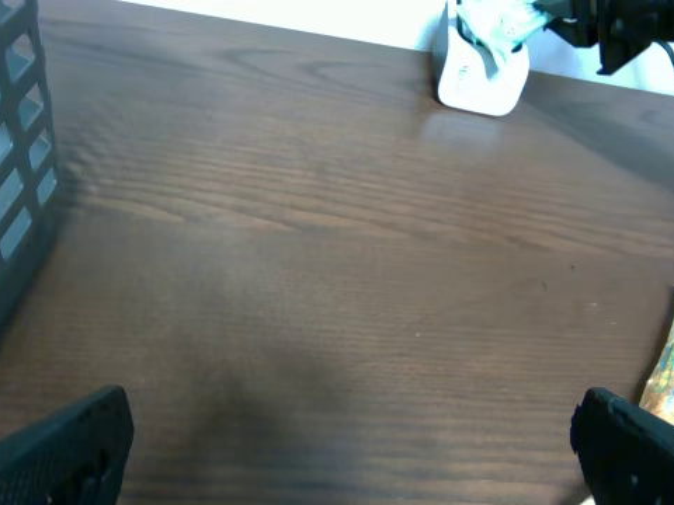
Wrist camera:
- Along the viewing direction, how far away is point (506, 439)?
- Approximately 24.4 cm.
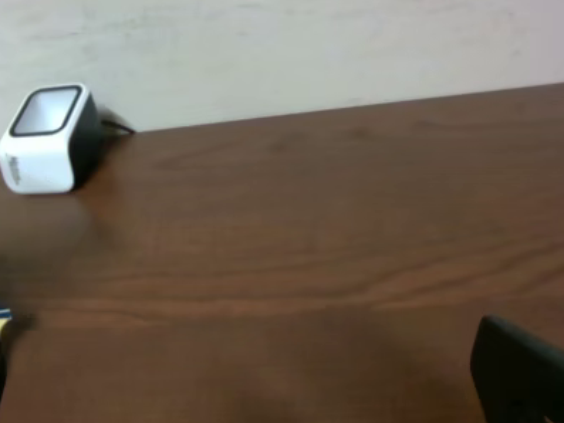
- Along the viewing direction, how far away is point (242, 95)?
- Approximately 58.0 cm.
